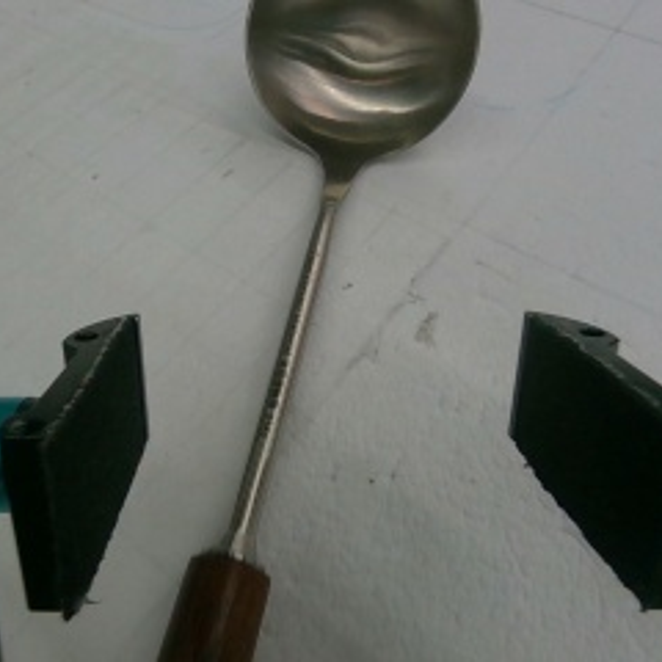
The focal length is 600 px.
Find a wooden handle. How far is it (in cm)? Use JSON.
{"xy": [213, 633], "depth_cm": 10.8}
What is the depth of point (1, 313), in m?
0.17
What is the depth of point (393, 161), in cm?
19.3
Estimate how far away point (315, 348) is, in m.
0.15
